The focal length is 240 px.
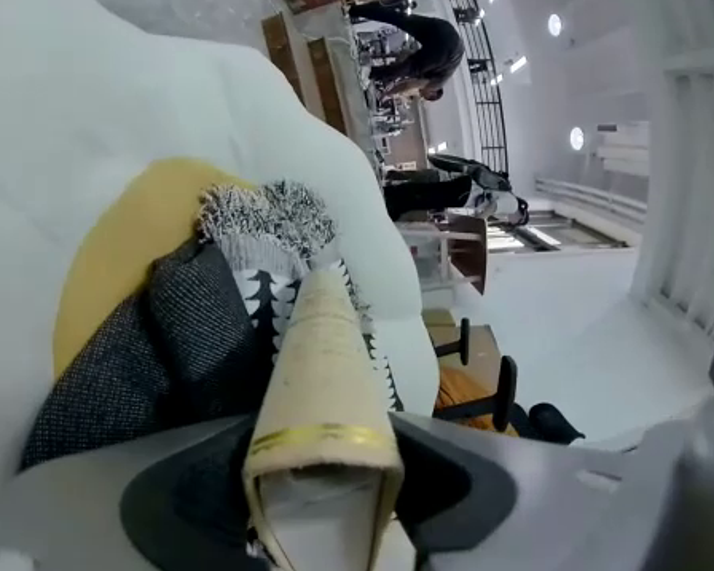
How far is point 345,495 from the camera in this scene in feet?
0.205

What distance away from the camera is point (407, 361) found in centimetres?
47.7

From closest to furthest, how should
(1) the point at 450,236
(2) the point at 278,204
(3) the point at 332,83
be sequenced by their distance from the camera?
(2) the point at 278,204 < (3) the point at 332,83 < (1) the point at 450,236

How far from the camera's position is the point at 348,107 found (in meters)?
1.330

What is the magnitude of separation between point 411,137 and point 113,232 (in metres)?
6.286

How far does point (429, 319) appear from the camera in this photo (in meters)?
1.880

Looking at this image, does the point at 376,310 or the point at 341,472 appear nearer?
the point at 341,472

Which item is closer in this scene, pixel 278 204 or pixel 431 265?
pixel 278 204

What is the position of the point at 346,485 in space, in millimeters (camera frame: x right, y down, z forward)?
(-1, 64, 63)

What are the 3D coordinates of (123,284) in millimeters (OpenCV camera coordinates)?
(-131, -2, 99)

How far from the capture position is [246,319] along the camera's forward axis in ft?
0.532

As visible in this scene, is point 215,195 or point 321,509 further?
point 215,195

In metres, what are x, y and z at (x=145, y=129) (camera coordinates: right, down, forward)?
(-0.146, -0.116, 0.117)

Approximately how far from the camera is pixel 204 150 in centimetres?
17.6

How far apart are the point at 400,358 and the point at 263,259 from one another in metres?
0.347

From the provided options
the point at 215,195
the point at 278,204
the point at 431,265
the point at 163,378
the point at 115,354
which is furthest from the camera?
the point at 431,265

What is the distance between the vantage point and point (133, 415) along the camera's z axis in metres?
0.080

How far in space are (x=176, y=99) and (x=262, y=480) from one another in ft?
0.866

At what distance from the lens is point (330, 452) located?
5.9 cm

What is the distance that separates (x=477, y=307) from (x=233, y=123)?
2.185 metres

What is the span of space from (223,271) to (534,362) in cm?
181.2

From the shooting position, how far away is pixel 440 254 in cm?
192.6

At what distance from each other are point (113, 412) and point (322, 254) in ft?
0.918
